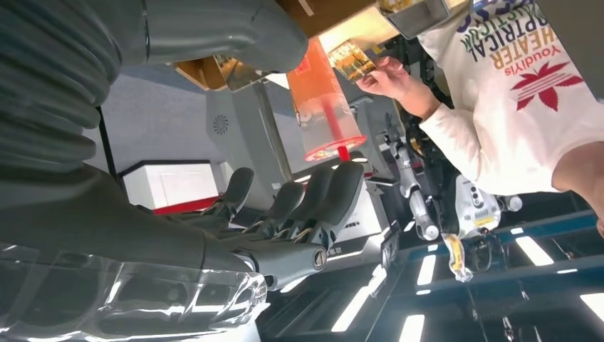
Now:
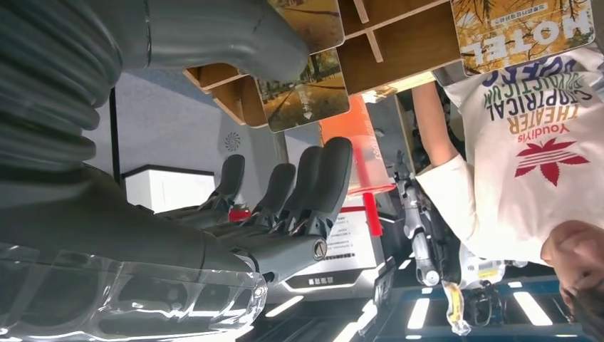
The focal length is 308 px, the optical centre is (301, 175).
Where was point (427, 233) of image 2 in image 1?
[423, 190]
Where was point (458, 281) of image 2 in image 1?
[457, 232]
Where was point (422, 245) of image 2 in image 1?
[418, 202]
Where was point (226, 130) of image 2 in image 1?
[213, 114]
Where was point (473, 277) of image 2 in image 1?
[470, 226]
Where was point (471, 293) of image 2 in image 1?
[470, 241]
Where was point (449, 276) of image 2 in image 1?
[448, 229]
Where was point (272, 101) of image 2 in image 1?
[227, 63]
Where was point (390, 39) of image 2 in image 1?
out of view
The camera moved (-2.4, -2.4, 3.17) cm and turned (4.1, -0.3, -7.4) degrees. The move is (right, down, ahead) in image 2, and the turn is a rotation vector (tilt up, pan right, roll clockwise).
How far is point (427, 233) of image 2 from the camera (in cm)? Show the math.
Same point in image 1: (423, 190)
Lens distortion: small
Without the rotation = (423, 190) rotated by (-4.1, 0.3, 7.4) degrees = (421, 228)
Shift in x = 421 - 427 = -6 px, too small to triangulate
Depth ~ 180.6 cm
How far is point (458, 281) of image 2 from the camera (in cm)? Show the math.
Same point in image 1: (457, 232)
Lens distortion: small
Without the rotation = (457, 232) rotated by (-4.1, 0.3, 7.4) degrees = (452, 276)
Shift in x = 452 - 458 = -6 px, too small to triangulate
Depth ~ 172.8 cm
